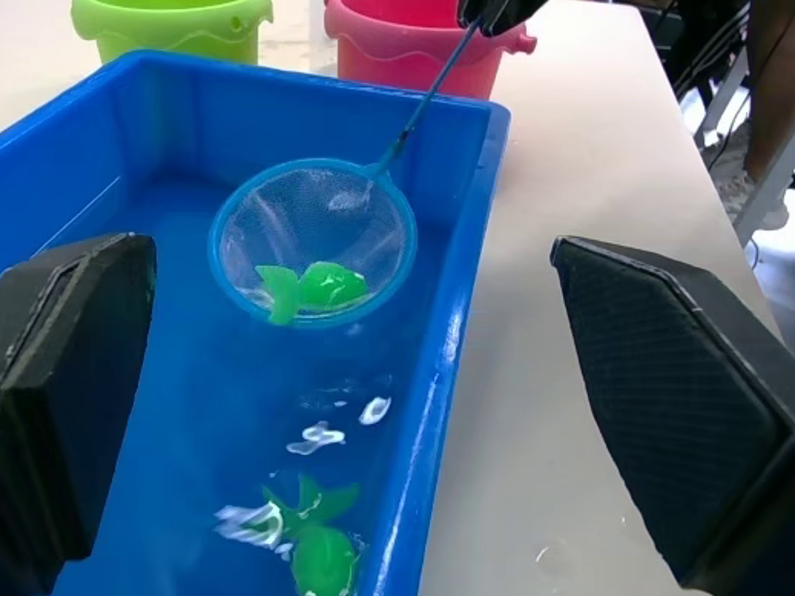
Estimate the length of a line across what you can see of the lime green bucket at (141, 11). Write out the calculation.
Actual span: about 11.0 cm
Endpoints: (72, 11), (270, 13)
Span in the image = sqrt((270 - 72)^2 + (13 - 11)^2) = 198 px
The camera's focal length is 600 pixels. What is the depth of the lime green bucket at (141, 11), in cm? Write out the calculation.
Depth = focal length * actual span / span in the image = 600 * 11.0 / 198 = 33.3 cm
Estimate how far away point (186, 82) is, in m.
0.306
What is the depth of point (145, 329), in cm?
9.1
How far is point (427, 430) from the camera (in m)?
0.148
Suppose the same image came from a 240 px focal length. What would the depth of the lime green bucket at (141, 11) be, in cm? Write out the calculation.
Depth = focal length * actual span / span in the image = 240 * 11.0 / 198 = 13.3 cm
